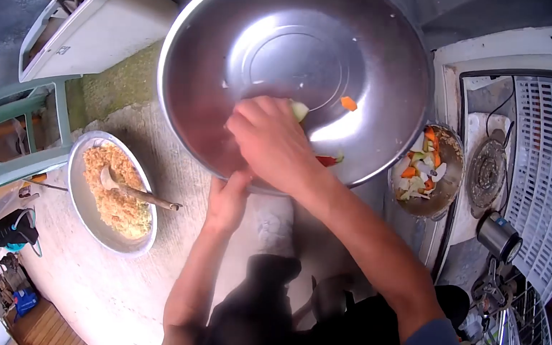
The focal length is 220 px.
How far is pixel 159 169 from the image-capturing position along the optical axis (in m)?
0.556

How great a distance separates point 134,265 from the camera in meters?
0.680

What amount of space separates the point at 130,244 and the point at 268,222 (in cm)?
45.1

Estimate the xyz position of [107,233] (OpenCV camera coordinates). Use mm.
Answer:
(-559, 194, 555)

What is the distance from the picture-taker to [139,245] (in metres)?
0.530

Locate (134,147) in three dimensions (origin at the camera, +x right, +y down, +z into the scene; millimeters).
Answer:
(-410, -77, 544)

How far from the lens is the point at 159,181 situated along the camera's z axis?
0.564 meters

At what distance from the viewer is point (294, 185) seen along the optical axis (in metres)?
0.257

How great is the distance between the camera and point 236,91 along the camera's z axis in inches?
11.30

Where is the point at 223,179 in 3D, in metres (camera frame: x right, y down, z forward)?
(-0.069, 0.009, 0.286)

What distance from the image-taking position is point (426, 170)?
1.056 ft

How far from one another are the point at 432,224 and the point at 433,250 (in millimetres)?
79

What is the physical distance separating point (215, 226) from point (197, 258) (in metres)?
0.062

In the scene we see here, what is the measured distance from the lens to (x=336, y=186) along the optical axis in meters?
0.261

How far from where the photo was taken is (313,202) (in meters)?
0.251
